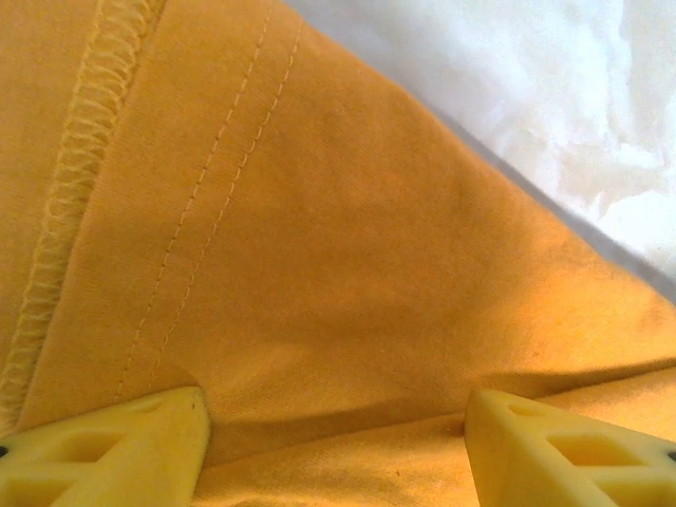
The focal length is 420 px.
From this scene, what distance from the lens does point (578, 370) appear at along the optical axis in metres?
0.121

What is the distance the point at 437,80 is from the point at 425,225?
0.037 meters

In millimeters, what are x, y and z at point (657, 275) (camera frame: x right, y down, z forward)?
(112, 6, 141)

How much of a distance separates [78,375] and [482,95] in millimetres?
115

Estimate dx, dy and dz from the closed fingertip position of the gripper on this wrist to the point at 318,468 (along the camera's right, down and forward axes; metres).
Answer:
(-0.004, 0.016, 0.005)

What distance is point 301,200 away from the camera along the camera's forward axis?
90mm

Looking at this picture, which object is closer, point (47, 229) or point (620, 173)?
point (47, 229)

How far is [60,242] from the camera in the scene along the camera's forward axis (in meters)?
0.080

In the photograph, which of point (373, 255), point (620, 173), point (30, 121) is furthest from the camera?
point (620, 173)

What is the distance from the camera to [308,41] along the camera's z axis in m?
0.087

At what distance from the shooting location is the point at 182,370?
0.088 meters

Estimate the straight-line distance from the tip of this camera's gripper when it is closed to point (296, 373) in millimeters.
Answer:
12

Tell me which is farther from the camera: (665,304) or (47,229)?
(665,304)

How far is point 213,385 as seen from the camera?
9.1cm

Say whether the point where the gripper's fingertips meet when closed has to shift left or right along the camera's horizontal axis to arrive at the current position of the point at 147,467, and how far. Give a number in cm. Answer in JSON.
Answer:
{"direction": "left", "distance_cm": 3.1}

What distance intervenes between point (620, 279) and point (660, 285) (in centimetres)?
3.4

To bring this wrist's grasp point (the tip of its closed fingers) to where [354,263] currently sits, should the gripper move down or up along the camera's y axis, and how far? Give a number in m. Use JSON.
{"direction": "up", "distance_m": 0.033}

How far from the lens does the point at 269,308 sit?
93mm

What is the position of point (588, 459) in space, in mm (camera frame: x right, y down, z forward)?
(45, 36, 72)

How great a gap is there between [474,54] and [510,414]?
0.087 m

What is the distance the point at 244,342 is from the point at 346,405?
0.030m

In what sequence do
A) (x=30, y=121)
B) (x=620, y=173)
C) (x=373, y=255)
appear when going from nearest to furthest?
1. (x=30, y=121)
2. (x=373, y=255)
3. (x=620, y=173)

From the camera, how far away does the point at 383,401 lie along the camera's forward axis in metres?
0.103

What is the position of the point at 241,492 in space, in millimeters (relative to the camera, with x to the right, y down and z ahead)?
(-20, 53, 93)

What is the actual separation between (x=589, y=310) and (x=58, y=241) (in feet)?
0.441

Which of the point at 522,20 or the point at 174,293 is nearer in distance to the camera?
the point at 174,293

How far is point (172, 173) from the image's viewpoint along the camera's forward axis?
0.270ft
